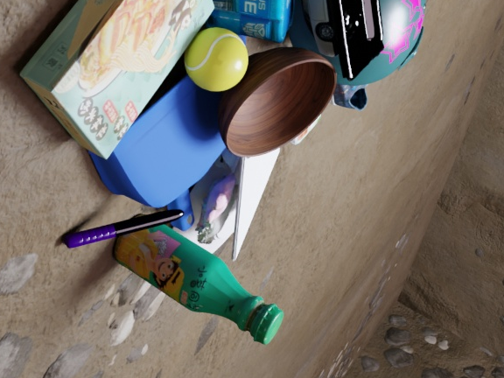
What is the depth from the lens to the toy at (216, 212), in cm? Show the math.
Opposite edges: (230, 174), (202, 244)
Actual span across the line of sight ≈ 9.6 cm
Apparent span = √((230 - 202)² + (244 - 174)²) = 75 px
Focal length ≈ 800 px
Distance = focal length × actual span / apparent span = 800 × 9.6 / 75 = 102.4 cm
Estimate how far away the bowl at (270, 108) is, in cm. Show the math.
Opposite edges: (219, 102), (330, 101)
Actual span across the line of sight ≈ 12.4 cm
Apparent span = √((330 - 219)² + (102 - 101)²) = 111 px
Distance = focal length × actual span / apparent span = 800 × 12.4 / 111 = 89.4 cm
